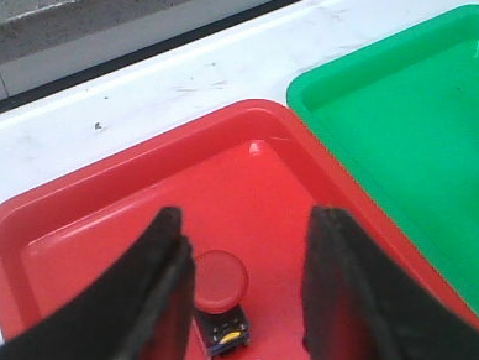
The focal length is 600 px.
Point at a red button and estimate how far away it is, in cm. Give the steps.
Location: (221, 275)
Endpoints: (221, 250), (221, 312)
Apparent size = 312 - 250 = 62 px
Physical size: about 3.6 cm
Depth = focal length * physical size / apparent size = 600 * 3.6 / 62 = 34.8 cm
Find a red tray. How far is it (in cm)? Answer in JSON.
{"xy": [246, 172], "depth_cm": 50.5}
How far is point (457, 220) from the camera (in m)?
0.473
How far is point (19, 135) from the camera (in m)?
0.538
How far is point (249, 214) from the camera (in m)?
0.476
